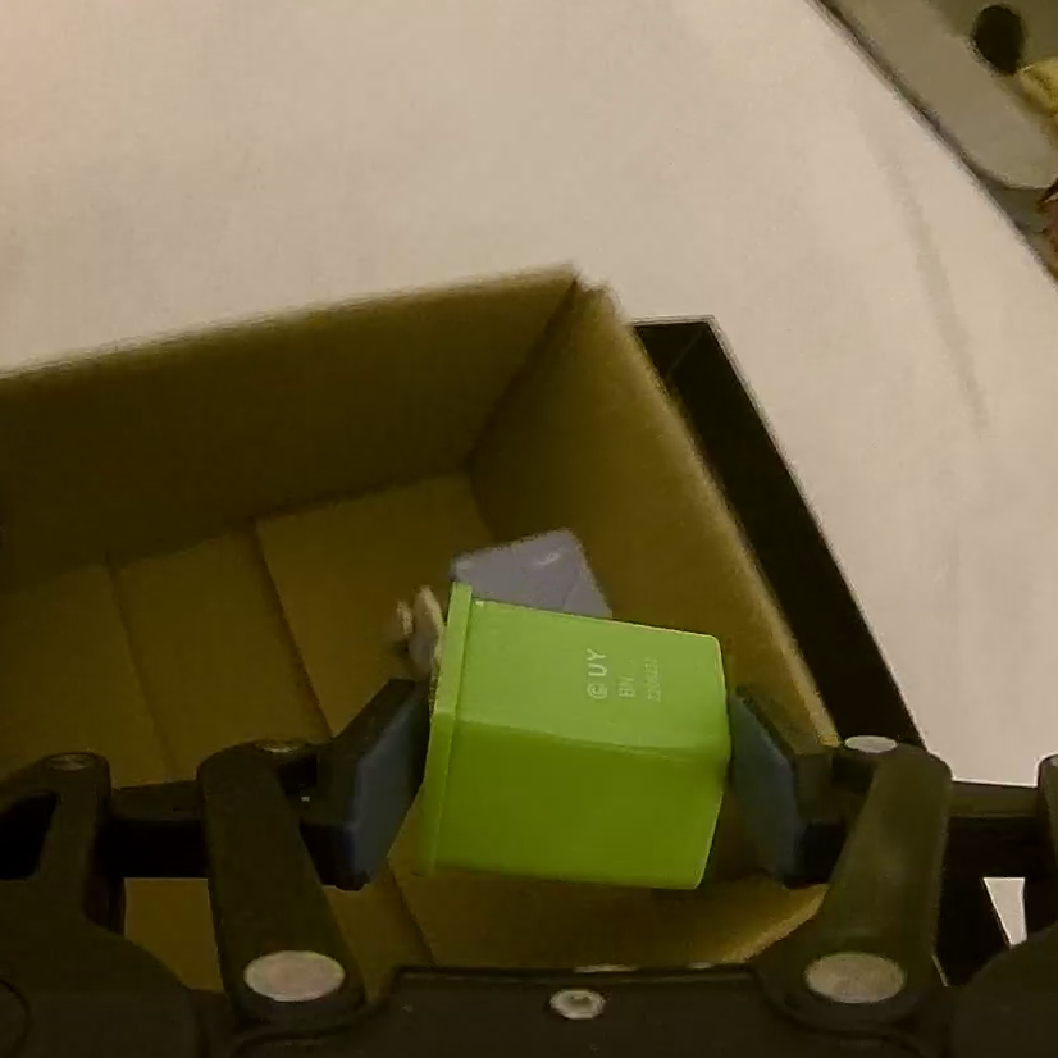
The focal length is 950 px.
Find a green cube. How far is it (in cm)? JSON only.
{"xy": [578, 757], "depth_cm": 11.7}
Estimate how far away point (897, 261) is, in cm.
42.2
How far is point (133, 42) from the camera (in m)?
0.33
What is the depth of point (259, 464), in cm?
22.6
